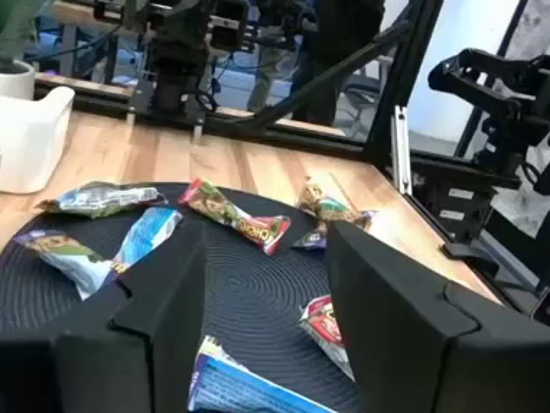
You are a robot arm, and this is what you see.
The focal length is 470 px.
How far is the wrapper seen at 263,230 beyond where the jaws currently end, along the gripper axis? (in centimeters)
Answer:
Roughly 31.7 centimeters
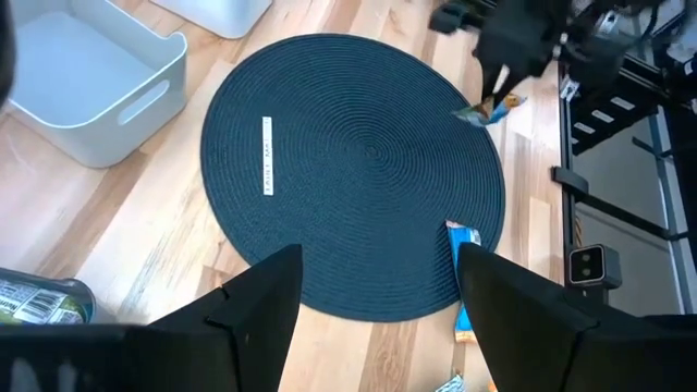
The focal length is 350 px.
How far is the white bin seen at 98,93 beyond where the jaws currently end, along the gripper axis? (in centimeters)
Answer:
Roughly 27.8 centimeters
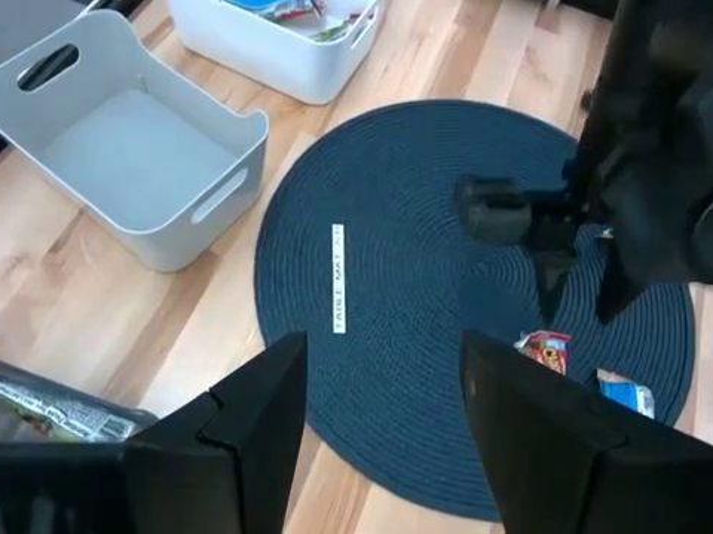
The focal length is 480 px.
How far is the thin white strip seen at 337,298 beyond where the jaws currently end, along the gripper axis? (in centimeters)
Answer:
Roughly 26.7 centimeters
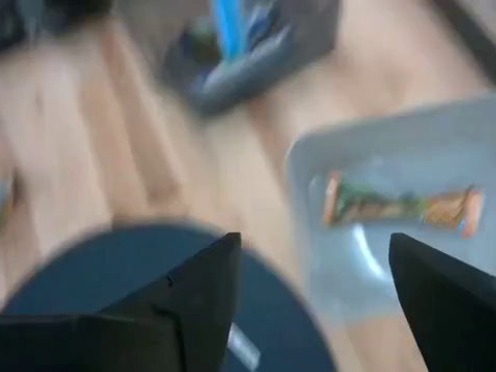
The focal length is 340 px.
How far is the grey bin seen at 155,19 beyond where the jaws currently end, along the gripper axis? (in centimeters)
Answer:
Roughly 30.6 centimeters
